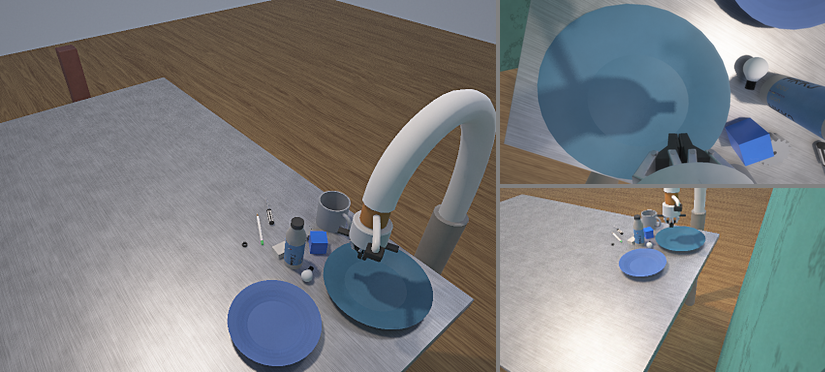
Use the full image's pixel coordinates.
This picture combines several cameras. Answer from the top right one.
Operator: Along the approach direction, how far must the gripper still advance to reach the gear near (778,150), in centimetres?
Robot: 5.6
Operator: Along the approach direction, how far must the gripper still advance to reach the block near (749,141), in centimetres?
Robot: 3.3
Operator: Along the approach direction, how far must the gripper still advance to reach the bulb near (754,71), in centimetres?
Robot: 5.4
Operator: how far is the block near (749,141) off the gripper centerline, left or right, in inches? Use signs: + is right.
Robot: +4.0
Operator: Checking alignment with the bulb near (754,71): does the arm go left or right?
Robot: right
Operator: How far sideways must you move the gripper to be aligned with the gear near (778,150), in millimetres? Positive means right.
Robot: +170
